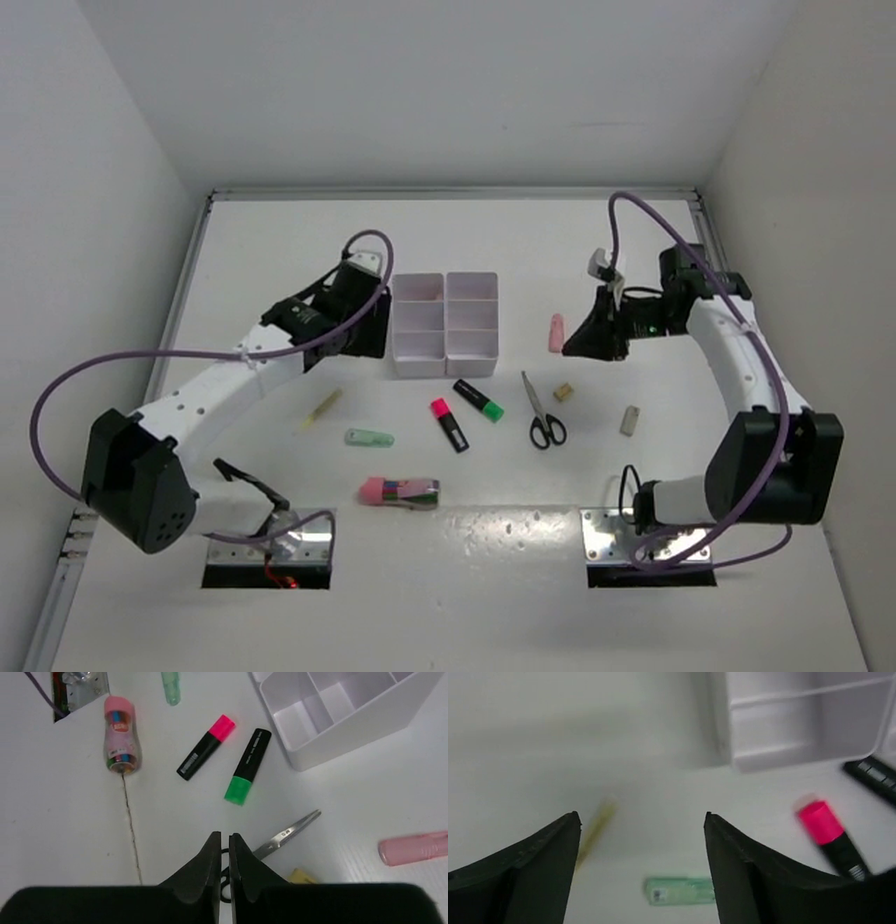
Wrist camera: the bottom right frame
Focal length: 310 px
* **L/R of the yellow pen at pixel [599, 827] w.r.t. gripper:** Left
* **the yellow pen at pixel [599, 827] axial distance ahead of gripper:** 0.076 m
